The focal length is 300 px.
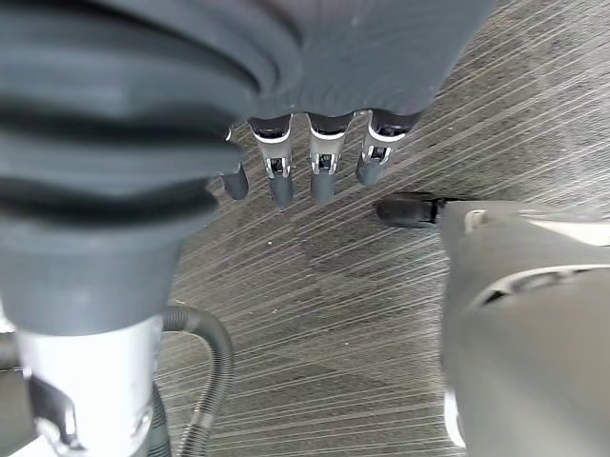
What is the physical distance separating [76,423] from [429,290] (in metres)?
0.635

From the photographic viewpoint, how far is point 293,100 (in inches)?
3.64

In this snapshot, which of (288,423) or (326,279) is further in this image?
(288,423)

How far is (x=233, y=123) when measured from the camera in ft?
0.219

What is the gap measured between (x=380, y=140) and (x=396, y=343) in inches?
23.20

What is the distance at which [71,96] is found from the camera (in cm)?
3.9

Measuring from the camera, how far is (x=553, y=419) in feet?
0.366

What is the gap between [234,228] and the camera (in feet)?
2.413

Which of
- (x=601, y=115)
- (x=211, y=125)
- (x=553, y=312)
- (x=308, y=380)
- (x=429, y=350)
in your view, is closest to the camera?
(x=211, y=125)

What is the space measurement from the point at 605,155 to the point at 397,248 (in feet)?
1.132

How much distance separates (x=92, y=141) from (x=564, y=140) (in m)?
0.656

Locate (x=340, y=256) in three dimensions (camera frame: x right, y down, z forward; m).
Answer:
(0.109, 0.025, 0.656)

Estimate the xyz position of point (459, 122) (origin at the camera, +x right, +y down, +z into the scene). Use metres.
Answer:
(0.293, -0.214, 0.523)

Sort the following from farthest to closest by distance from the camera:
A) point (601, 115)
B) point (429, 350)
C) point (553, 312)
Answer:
point (429, 350), point (601, 115), point (553, 312)

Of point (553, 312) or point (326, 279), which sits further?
point (326, 279)

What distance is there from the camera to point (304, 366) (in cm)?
74.9

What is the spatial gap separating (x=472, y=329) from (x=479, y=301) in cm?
1.8

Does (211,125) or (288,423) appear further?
(288,423)

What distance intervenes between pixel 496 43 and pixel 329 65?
1.933 feet

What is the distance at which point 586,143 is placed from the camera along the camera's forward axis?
468 millimetres

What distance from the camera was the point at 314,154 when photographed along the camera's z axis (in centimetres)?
17.8

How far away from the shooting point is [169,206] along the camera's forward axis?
0.057m

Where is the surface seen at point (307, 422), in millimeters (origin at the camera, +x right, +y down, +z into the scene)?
(43, 456, 780)
